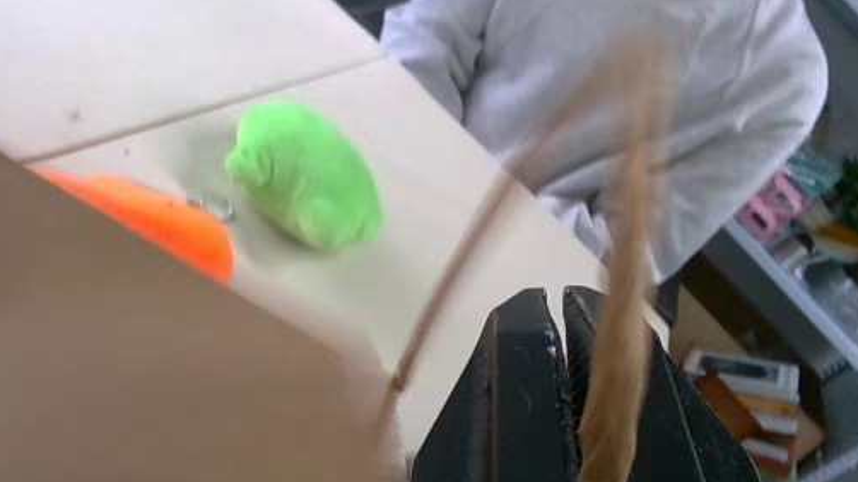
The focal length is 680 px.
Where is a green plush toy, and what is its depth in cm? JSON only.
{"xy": [306, 178], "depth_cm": 35.0}
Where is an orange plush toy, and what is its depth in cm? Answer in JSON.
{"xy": [188, 233], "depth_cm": 26.9}
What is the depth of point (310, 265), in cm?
37.2
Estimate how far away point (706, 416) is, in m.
0.069
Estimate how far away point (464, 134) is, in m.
0.641
